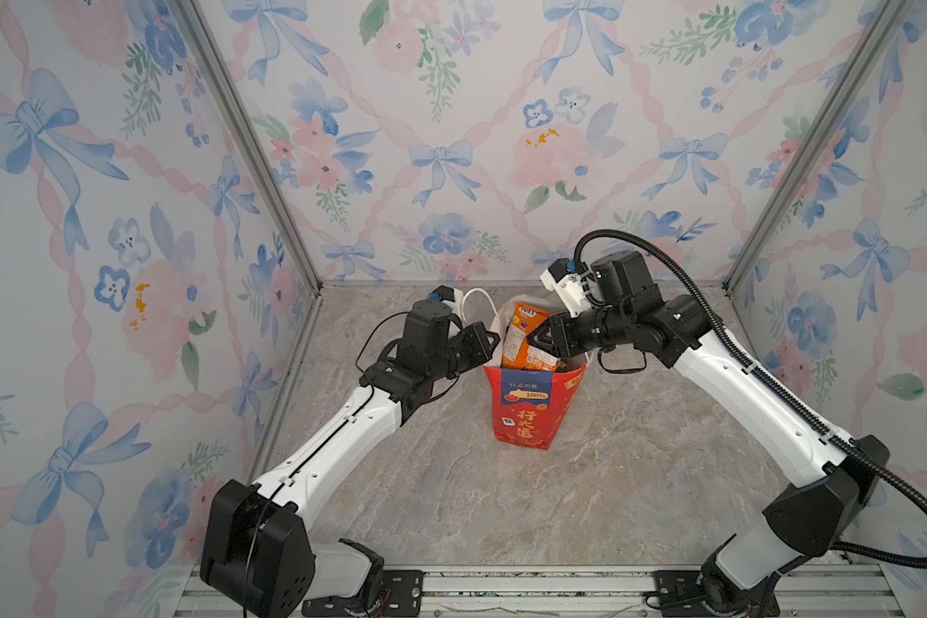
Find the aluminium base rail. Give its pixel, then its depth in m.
(469, 611), 0.741 m
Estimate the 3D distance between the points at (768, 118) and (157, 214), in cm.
116.1
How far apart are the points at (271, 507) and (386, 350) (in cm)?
25.8
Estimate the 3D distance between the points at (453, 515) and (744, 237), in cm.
99.4
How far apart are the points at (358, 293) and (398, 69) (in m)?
0.578
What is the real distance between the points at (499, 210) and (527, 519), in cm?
71.0
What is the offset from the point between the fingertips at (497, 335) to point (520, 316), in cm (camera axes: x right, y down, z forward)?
4.3, -3.5, -0.7
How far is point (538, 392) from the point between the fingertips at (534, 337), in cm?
9.9
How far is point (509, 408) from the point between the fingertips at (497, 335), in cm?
13.6
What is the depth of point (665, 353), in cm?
53.4
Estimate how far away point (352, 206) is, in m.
1.078
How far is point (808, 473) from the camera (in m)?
0.439
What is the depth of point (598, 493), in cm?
87.2
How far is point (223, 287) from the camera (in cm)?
86.6
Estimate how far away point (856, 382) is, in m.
0.834
